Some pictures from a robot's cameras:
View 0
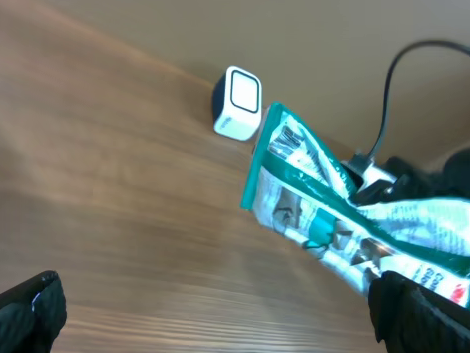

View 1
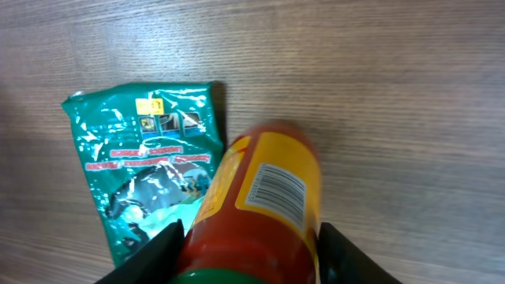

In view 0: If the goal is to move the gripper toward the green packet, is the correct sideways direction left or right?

Right

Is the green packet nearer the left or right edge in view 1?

Left

